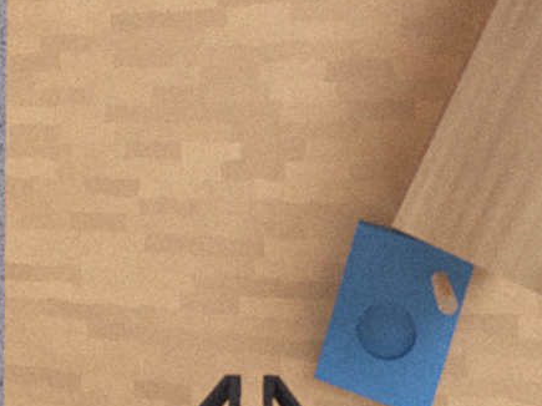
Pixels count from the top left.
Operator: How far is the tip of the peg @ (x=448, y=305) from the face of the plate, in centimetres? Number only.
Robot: 3.9
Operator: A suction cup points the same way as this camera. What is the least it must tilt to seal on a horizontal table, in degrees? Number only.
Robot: 14
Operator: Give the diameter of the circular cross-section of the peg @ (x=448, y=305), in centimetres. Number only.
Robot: 0.5
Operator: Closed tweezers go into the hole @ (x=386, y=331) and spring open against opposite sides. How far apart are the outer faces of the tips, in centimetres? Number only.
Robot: 2.2
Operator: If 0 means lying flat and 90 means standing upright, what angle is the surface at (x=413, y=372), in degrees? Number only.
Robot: 0
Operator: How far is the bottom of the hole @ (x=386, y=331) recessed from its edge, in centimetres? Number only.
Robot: 0.5
